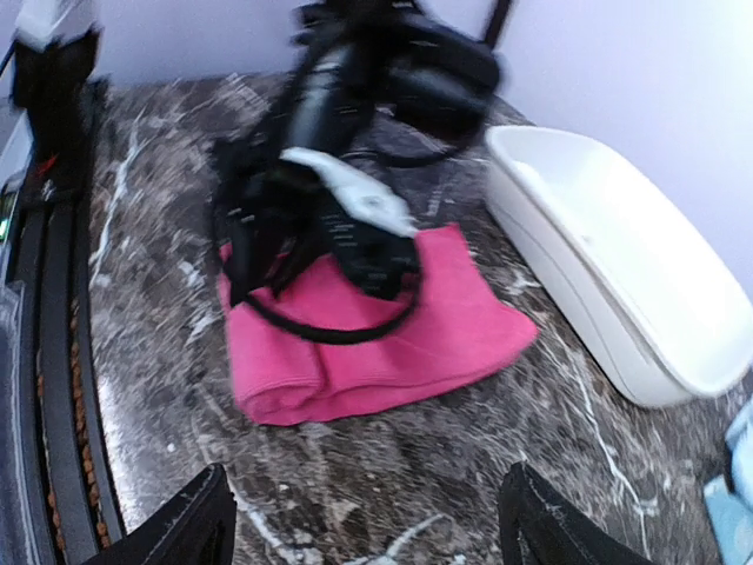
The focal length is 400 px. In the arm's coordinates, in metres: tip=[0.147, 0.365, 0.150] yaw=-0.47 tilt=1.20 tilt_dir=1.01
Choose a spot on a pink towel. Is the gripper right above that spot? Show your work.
Pink towel: pixel (461, 336)
Where the gripper would land: (317, 541)
Gap right in the image ≈ 0.089 m
Gap up in the image ≈ 0.132 m
Image right, in the arm's axes = (cos(yaw), sin(yaw)) = (cos(-0.47), sin(-0.47)) = (0.892, -0.453)
Image up, in the arm's axes = (-sin(yaw), cos(yaw)) = (0.453, 0.892)
Move = gap right * image right + gap up * image up = 0.089 * (0.892, -0.453) + 0.132 * (0.453, 0.892) = (0.139, 0.077) m
New position = tip + move = (0.147, 0.365) + (0.139, 0.077) = (0.286, 0.442) m
Distance to move = sqrt(0.139^2 + 0.077^2) = 0.159 m
Lined up (within 0.02 m)? 0.159 >= 0.02, so no
